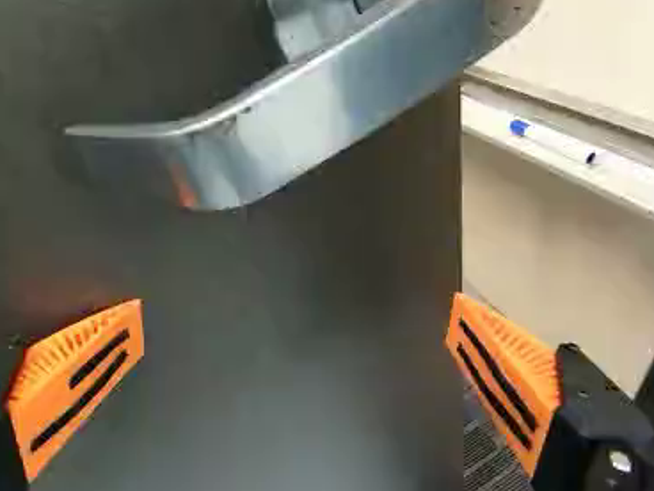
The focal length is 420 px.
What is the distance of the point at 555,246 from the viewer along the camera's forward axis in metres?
0.88

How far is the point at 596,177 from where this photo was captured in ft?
1.75

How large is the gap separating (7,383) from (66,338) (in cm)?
2.4

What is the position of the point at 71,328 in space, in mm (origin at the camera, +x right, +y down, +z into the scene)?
(-89, 29, 141)

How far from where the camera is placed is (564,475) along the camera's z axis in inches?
4.92

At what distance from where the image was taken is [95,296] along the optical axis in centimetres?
15.6

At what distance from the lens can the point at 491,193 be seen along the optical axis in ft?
3.17

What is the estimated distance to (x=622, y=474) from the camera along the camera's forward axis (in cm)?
11.2

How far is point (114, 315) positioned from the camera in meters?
0.15

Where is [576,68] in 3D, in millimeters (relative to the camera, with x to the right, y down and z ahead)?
(311, -223, 548)

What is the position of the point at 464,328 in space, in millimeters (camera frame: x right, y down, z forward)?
(54, 32, 179)

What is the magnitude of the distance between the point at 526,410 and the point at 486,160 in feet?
2.83

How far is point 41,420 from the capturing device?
12.1cm

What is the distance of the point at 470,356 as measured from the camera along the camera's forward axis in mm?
177
